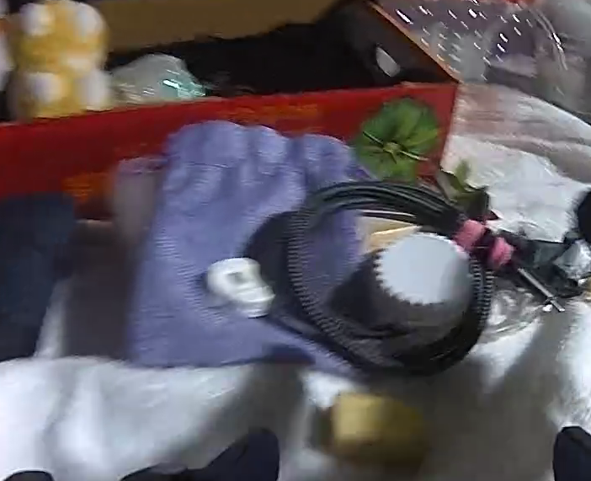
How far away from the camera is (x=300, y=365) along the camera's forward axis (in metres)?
0.22

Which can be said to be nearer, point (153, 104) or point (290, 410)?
point (290, 410)

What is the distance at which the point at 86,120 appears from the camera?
317 mm

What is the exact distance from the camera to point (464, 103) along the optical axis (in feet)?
1.55

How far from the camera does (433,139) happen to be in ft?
1.24

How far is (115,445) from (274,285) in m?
0.09

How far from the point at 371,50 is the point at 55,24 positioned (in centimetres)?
24.4

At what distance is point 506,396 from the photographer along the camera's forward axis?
0.21 meters

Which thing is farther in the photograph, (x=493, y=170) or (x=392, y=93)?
(x=493, y=170)

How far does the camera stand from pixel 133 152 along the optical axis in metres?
0.33

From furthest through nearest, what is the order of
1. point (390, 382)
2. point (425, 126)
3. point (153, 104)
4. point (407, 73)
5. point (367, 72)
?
point (367, 72) → point (407, 73) → point (425, 126) → point (153, 104) → point (390, 382)

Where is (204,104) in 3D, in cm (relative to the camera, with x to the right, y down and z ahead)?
(-5.0, -7.2, 32.9)

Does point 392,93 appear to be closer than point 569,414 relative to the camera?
No

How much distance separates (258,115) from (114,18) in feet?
0.78

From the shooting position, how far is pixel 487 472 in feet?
0.60

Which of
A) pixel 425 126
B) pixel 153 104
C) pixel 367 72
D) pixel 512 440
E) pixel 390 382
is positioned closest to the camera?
pixel 512 440

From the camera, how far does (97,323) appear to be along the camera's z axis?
0.879 ft

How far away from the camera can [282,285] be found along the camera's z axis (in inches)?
9.56

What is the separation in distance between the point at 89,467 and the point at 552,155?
13.36 inches

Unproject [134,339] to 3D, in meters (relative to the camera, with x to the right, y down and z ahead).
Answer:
(-0.058, 0.034, 0.218)

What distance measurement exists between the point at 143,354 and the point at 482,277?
136 mm

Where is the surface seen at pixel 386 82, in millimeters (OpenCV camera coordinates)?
(64, -117, 451)

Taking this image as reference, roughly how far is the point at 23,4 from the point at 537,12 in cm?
54.3
